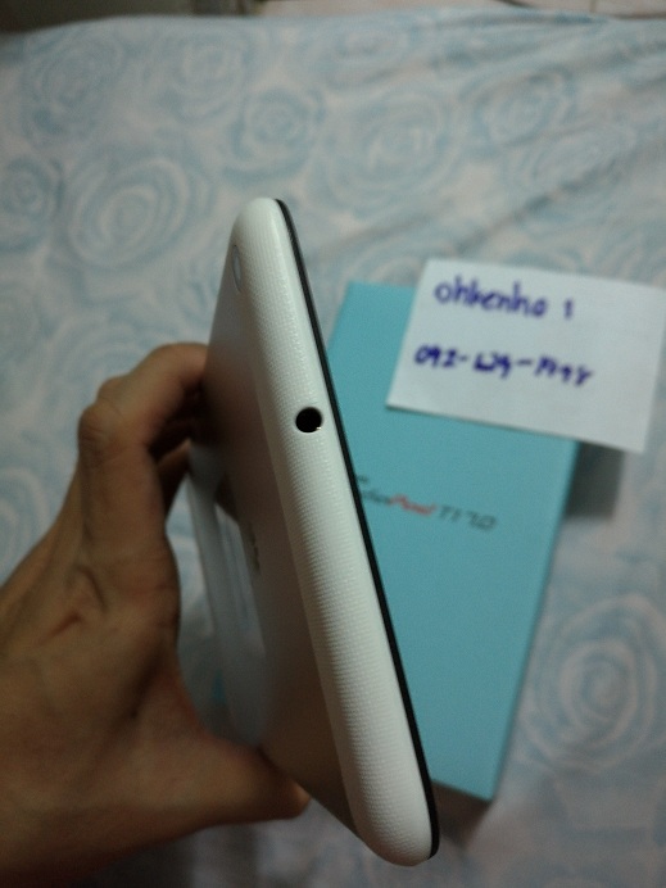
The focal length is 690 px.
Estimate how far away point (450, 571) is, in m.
0.30
